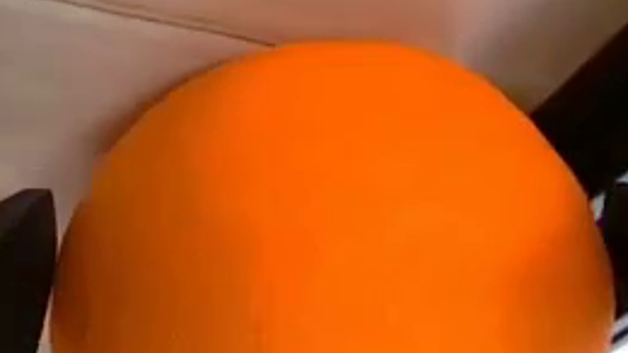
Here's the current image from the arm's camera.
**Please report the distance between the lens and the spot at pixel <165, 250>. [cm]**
9.4 centimetres.

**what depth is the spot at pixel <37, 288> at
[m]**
0.098 metres.

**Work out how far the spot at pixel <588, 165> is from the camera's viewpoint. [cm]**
14.2 centimetres.

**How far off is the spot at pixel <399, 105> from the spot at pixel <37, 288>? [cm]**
5.1 centimetres.

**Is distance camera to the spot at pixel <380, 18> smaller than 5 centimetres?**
No.

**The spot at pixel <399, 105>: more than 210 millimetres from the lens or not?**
No.

